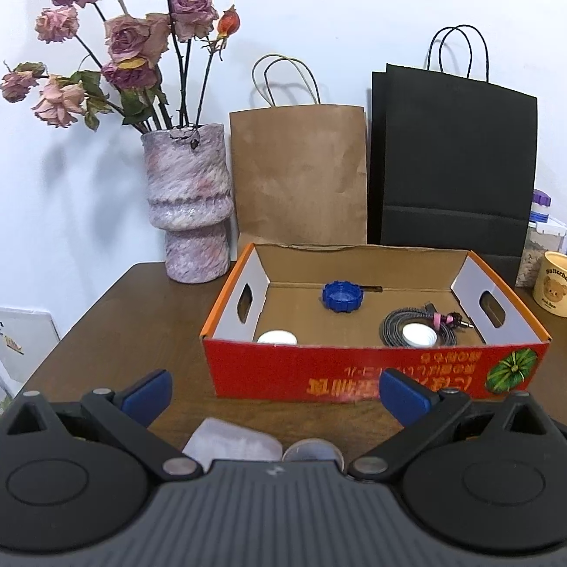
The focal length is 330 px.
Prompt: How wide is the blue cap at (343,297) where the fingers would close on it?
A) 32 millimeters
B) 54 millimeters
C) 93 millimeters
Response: B

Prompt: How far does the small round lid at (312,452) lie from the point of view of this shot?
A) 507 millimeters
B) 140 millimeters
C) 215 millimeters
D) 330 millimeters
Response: C

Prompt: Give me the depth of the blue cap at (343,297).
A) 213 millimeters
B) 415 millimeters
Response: B

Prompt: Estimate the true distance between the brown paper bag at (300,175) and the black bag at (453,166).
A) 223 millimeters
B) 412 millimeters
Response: A

